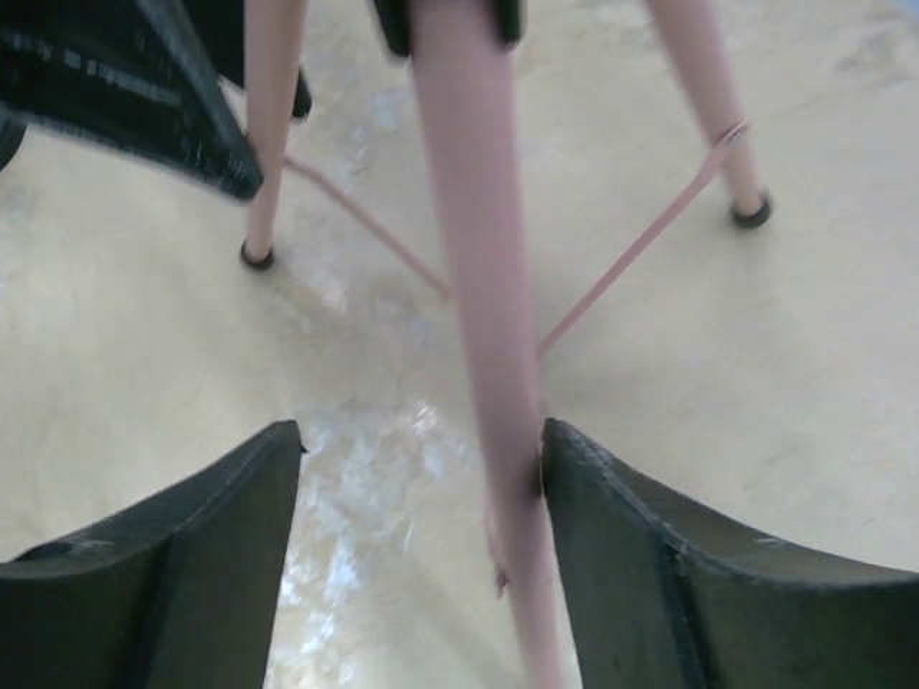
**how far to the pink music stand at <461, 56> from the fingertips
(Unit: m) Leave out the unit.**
0.095

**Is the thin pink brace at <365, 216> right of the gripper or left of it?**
left

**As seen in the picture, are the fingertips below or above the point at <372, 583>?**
above

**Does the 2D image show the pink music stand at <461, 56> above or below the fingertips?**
above

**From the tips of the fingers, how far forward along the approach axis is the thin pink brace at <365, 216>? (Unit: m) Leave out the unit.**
0.240

